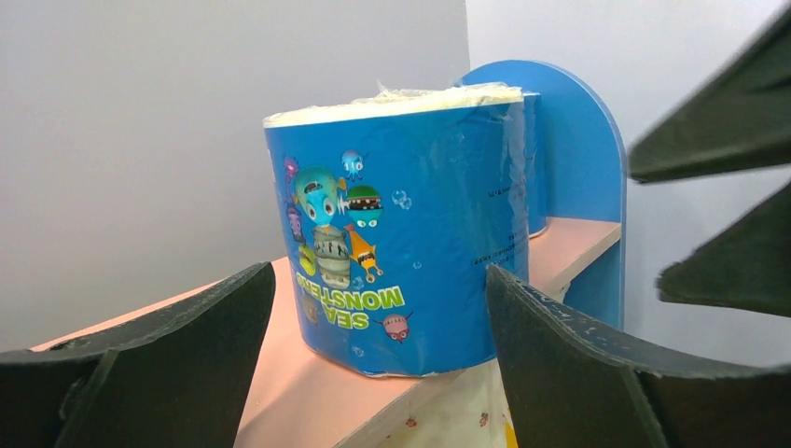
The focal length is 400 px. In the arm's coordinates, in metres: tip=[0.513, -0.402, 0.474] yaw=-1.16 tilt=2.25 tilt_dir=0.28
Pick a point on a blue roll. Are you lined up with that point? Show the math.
Blue roll: at (399, 163)
Spot straight below the gripper: (385, 323)
Gap right in the image ≈ 0.013 m
Gap up in the image ≈ -0.010 m (as if seen from straight overhead; perspective puts the point's pixel above the landing spot)
Image right, in the arm's axes = (cos(yaw), sin(yaw)) = (cos(-1.16), sin(-1.16)) = (0.399, -0.917)
Image up, in the arm's axes = (-sin(yaw), cos(yaw)) = (0.917, 0.399)
Move = gap right × image right + gap up × image up = 0.013 × (0.399, -0.917) + (-0.010) × (0.917, 0.399) = (-0.004, -0.016) m
Goal = tip + move = (0.513, -0.402) + (-0.004, -0.016) = (0.509, -0.418) m
Length of the move = √((-0.004)² + (-0.016)²) = 0.016 m
Lined up (within 0.02 m)? 0.016 < 0.02, so yes
